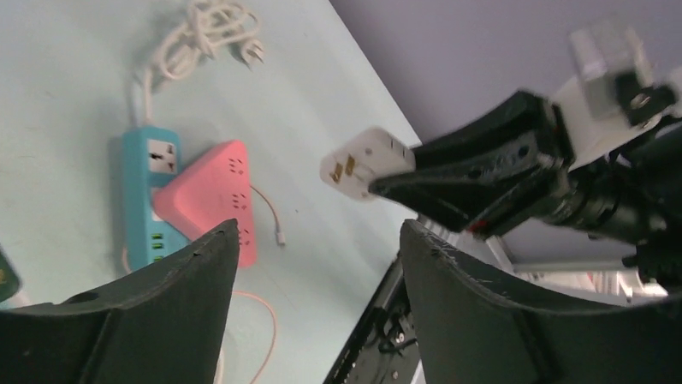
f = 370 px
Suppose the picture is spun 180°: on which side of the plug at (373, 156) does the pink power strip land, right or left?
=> right
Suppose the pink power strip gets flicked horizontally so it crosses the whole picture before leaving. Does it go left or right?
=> right
